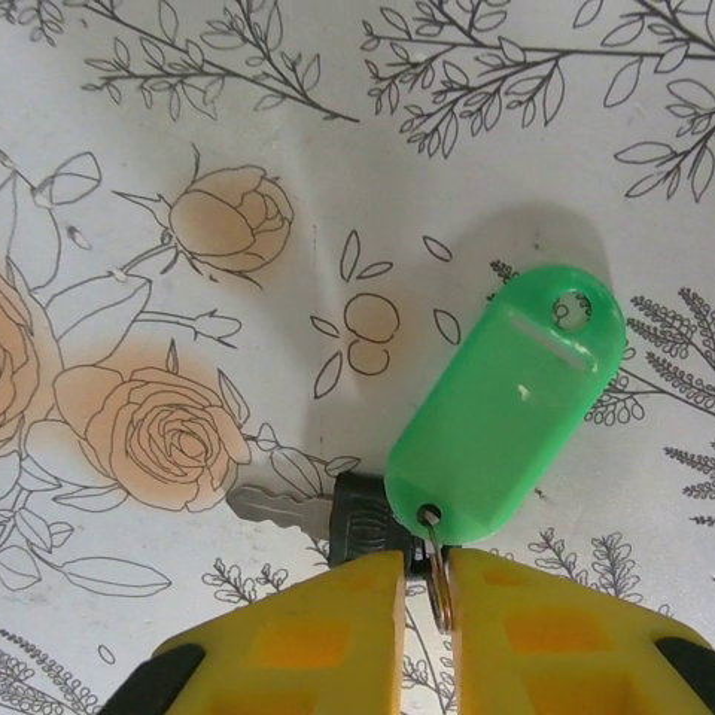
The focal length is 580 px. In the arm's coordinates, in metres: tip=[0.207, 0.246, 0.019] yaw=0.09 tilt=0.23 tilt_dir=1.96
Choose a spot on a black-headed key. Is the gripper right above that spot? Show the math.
Black-headed key: pixel (356, 522)
Spot straight below the gripper: (428, 560)
Offset right in the image ≈ -0.012 m
Offset up in the image ≈ 0.006 m
Image right, in the arm's axes = (cos(yaw), sin(yaw)) = (cos(0.09), sin(0.09)) = (0.996, 0.090)
Image up, in the arm's axes = (-sin(yaw), cos(yaw)) = (-0.090, 0.996)
Move = offset right × image right + offset up × image up = -0.012 × (0.996, 0.090) + 0.006 × (-0.090, 0.996) = (-0.012, 0.005) m
Target = tip + move = (0.207, 0.246) + (-0.012, 0.005) = (0.195, 0.251) m
Distance to move = √((-0.012)² + 0.005²) = 0.013 m
Lined up (within 0.02 m)? 0.013 < 0.02, so yes
